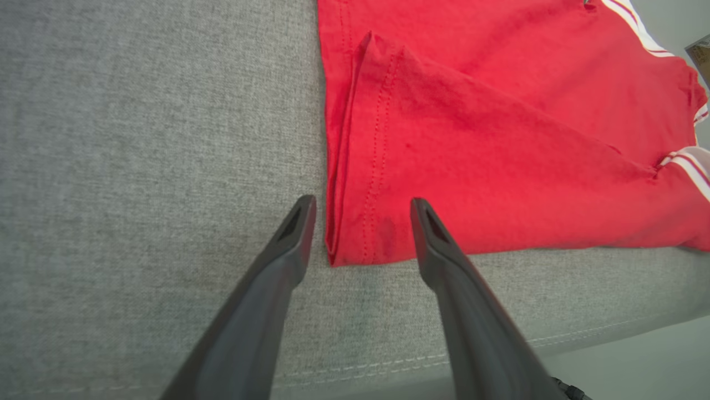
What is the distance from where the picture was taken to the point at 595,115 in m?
0.180

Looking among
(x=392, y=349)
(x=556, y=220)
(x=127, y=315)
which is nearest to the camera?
(x=127, y=315)

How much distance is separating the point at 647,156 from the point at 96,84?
0.332 metres

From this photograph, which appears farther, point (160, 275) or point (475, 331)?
point (160, 275)

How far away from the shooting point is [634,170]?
17.5cm

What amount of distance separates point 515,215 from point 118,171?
17.2 cm

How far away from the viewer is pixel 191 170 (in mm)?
96

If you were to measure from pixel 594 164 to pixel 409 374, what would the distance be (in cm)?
16.4

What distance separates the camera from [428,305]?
0.123 meters

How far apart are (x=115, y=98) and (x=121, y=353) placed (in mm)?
85

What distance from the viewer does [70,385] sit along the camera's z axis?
0.246 feet

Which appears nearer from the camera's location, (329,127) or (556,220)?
(329,127)

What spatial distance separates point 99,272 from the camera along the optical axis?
8.3 centimetres

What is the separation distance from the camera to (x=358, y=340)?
110mm

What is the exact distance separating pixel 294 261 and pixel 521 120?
0.451 ft

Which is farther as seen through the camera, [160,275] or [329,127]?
[329,127]

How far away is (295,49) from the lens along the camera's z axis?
117 mm

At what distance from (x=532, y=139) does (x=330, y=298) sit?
0.135m

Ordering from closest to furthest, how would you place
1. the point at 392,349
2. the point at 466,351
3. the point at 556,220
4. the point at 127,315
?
the point at 466,351
the point at 127,315
the point at 392,349
the point at 556,220

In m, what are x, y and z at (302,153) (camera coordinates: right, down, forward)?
(-0.021, -0.015, 0.110)

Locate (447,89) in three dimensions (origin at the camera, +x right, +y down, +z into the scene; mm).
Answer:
(43, -48, 125)

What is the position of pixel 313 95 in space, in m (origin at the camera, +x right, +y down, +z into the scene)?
(-0.018, -0.041, 0.116)

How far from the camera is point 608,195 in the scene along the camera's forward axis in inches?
6.49
